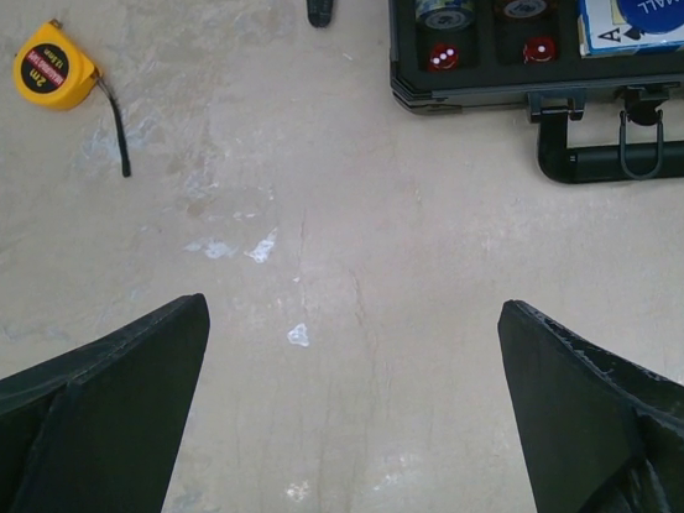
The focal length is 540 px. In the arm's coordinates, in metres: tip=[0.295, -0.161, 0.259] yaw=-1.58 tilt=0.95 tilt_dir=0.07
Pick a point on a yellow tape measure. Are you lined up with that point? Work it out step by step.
Yellow tape measure: pixel (57, 72)
Spot straight below the gripper: (401, 287)
Error right in the image ≈ -0.265 m
Error up in the image ≈ 0.163 m
Image right, in the arm's axes = (cos(yaw), sin(yaw)) = (cos(-1.58), sin(-1.58)) = (-0.009, -1.000)
Image up, in the arm's axes = (-sin(yaw), cos(yaw)) = (1.000, -0.009)
Move = error right × image right + error up × image up = -0.265 × (-0.009, -1.000) + 0.163 × (1.000, -0.009) = (0.165, 0.264) m
Goal = tip + move = (0.295, -0.161) + (0.165, 0.264) = (0.460, 0.103) m
Distance to move = √(0.165² + 0.264²) = 0.311 m
Lined up (within 0.02 m)? 0.311 ≥ 0.02, so no
